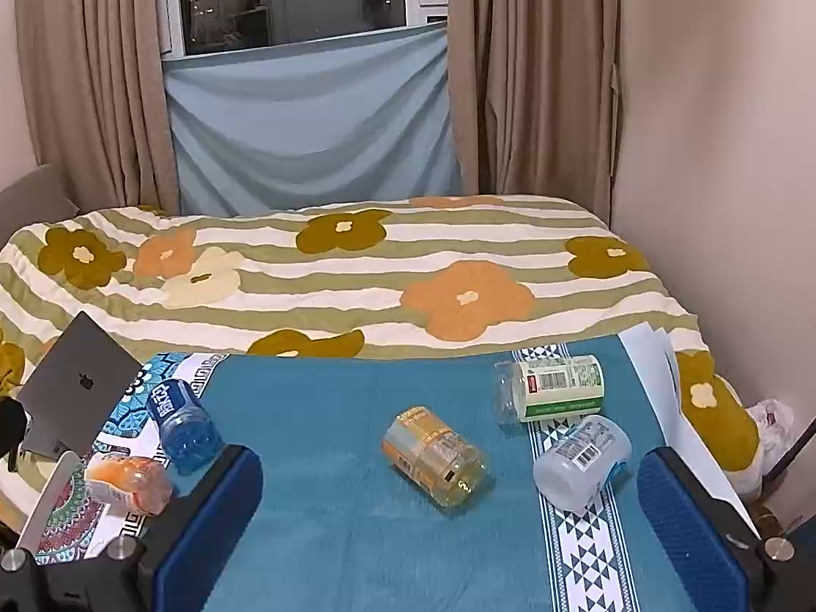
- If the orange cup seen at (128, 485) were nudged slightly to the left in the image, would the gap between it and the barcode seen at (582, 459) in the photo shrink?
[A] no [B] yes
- [A]
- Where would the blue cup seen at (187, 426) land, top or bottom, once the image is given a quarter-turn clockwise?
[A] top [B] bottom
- [A]
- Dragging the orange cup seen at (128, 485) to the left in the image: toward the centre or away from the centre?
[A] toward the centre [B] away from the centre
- [B]
